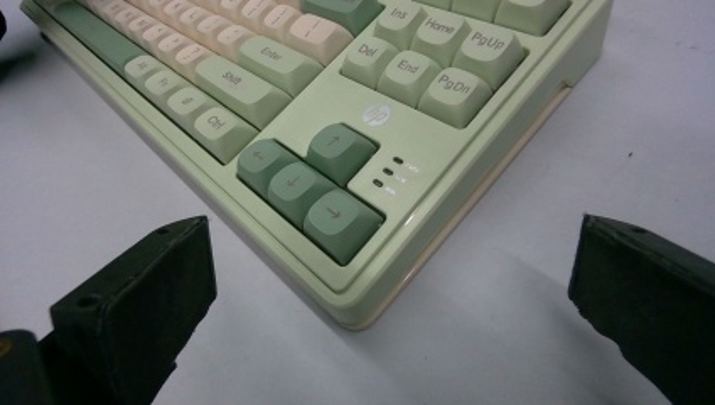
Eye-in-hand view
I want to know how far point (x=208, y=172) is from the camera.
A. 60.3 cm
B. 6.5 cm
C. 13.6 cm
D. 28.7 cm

C.

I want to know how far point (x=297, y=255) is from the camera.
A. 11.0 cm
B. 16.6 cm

A.

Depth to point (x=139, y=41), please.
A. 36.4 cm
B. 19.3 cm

B.

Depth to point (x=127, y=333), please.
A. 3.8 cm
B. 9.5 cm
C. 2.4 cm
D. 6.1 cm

D.

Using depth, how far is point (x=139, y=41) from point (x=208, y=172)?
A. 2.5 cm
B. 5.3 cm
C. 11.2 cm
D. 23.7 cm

C.

